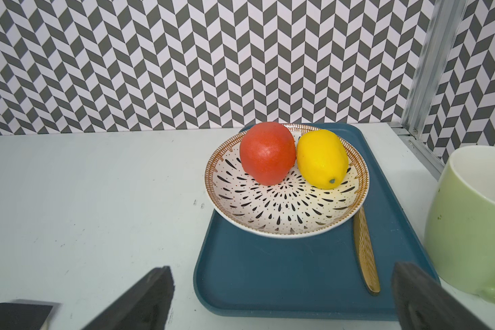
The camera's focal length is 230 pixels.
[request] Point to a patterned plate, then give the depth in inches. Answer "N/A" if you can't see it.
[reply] (285, 208), 10 inches
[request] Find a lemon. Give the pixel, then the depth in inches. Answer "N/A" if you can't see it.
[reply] (322, 158), 10 inches
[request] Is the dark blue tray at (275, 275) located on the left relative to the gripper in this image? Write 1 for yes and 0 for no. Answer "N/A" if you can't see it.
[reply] 0
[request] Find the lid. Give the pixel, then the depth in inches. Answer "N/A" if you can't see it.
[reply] N/A
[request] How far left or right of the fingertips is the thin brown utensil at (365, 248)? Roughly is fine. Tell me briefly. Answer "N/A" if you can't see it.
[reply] That's 4 inches to the right.
